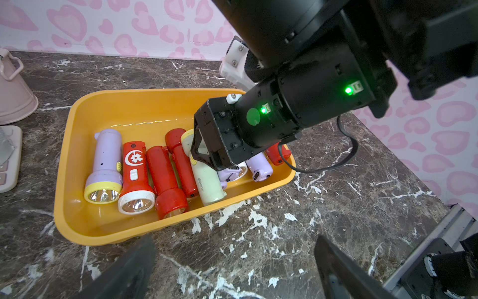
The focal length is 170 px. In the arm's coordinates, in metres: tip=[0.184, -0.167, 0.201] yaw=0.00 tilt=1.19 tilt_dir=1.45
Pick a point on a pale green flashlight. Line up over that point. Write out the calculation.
Pale green flashlight: at (207, 181)
Where the gripper would land: (196, 277)
Error right in the picture ~ -0.006 m (as if seen from straight overhead; perspective puts the point's pixel right of the landing spot)
Error up in the picture ~ 0.105 m
Picture right, in the arm's axes = (cos(yaw), sin(yaw)) = (cos(0.00), sin(0.00)) = (1.000, 0.000)
Picture up, in the arm's axes = (-sin(yaw), cos(yaw)) = (0.000, 1.000)
Move = error right * picture right + error up * picture up = -0.006 * (1.000, 0.000) + 0.105 * (0.000, 1.000) = (-0.006, 0.105) m
Target = tip + move = (0.184, -0.167) + (-0.006, 0.105) = (0.178, -0.062) m
Length of the move = sqrt((-0.006)**2 + 0.105**2) = 0.105 m
Lined up before the move (within 0.02 m)? 0.105 >= 0.02, so no
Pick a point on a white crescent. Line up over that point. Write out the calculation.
White crescent: at (127, 158)
Where the gripper would land: (196, 277)
Error right in the picture ~ -0.135 m
Error up in the picture ~ 0.143 m
Picture right, in the arm's axes = (cos(yaw), sin(yaw)) = (cos(0.00), sin(0.00)) = (1.000, 0.000)
Picture up, in the arm's axes = (-sin(yaw), cos(yaw)) = (0.000, 1.000)
Move = error right * picture right + error up * picture up = -0.135 * (1.000, 0.000) + 0.143 * (0.000, 1.000) = (-0.135, 0.143) m
Target = tip + move = (0.184, -0.167) + (-0.135, 0.143) = (0.049, -0.024) m
Length of the move = sqrt((-0.135)**2 + 0.143**2) = 0.197 m
Lined up before the move (within 0.02 m)? 0.197 >= 0.02, so no
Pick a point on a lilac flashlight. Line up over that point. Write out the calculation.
Lilac flashlight: at (107, 160)
Where the gripper would land: (196, 277)
Error right in the picture ~ -0.160 m
Error up in the picture ~ 0.132 m
Picture right, in the arm's axes = (cos(yaw), sin(yaw)) = (cos(0.00), sin(0.00)) = (1.000, 0.000)
Picture up, in the arm's axes = (-sin(yaw), cos(yaw)) = (0.000, 1.000)
Move = error right * picture right + error up * picture up = -0.160 * (1.000, 0.000) + 0.132 * (0.000, 1.000) = (-0.160, 0.132) m
Target = tip + move = (0.184, -0.167) + (-0.160, 0.132) = (0.024, -0.035) m
Length of the move = sqrt((-0.160)**2 + 0.132**2) = 0.207 m
Lined up before the move (within 0.02 m)? 0.207 >= 0.02, so no
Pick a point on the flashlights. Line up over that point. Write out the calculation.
Flashlights: at (162, 175)
Where the gripper would land: (196, 277)
Error right in the picture ~ -0.075 m
Error up in the picture ~ 0.121 m
Picture right, in the arm's axes = (cos(yaw), sin(yaw)) = (cos(0.00), sin(0.00)) = (1.000, 0.000)
Picture up, in the arm's axes = (-sin(yaw), cos(yaw)) = (0.000, 1.000)
Move = error right * picture right + error up * picture up = -0.075 * (1.000, 0.000) + 0.121 * (0.000, 1.000) = (-0.075, 0.121) m
Target = tip + move = (0.184, -0.167) + (-0.075, 0.121) = (0.109, -0.046) m
Length of the move = sqrt((-0.075)**2 + 0.121**2) = 0.142 m
Lined up before the move (within 0.02 m)? 0.142 >= 0.02, so no
